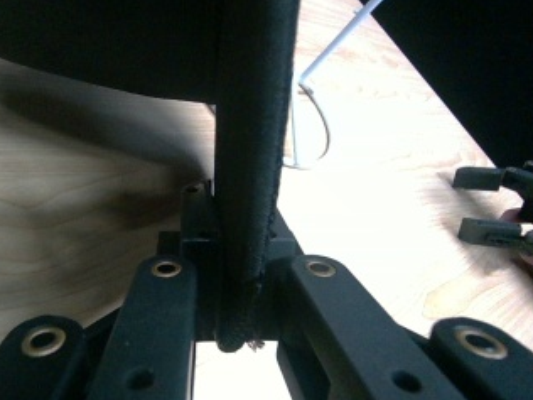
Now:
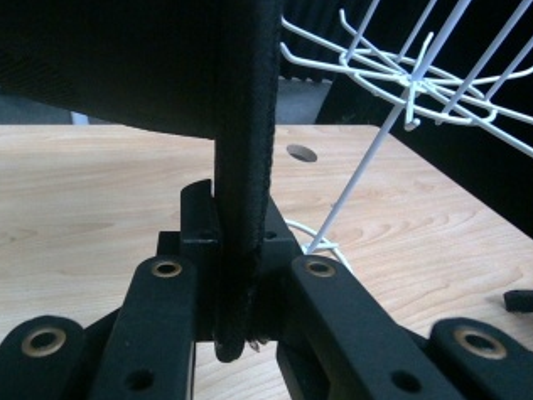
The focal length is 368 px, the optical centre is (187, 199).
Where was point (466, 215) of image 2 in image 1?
[423, 97]
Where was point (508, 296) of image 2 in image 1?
[460, 171]
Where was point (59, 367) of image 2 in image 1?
on the gripper
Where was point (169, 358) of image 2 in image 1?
on the gripper
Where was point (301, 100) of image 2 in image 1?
out of view
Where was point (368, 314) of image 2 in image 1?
on the gripper
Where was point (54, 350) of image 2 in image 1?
on the gripper
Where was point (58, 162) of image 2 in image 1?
out of view
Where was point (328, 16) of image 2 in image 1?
out of view
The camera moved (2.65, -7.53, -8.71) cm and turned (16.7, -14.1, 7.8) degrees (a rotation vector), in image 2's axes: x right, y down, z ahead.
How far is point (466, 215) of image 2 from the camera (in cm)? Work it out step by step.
In image 1: (423, 97)
Lens distortion: small
With the camera's turn undone = (423, 97) rotated by (-16.7, 14.1, -7.8) degrees = (546, 155)
Disparity in x = 546 - 466 = 80 px
Pixels from centre = 546 - 187 = 359 px
Depth = (focal length * move right - pixels from centre * move ahead) / disparity = (368 * 2.65 - 359 * (-8.71)) / 80 = (975.2 - (-3126.89)) / 80 = 4102.09 / 80 = 51.3 cm
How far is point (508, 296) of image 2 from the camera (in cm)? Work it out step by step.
In image 1: (460, 171)
Lens distortion: small
With the camera's turn undone = (460, 171) rotated by (-16.7, 14.1, -7.8) degrees = (637, 232)
Disparity in x = 637 - 508 = 129 px
Pixels from centre = 637 - 187 = 450 px
Depth = (focal length * move right - pixels from centre * move ahead) / disparity = (368 * 2.65 - 450 * (-8.71)) / 129 = (975.2 - (-3919.5)) / 129 = 4894.7 / 129 = 37.9 cm
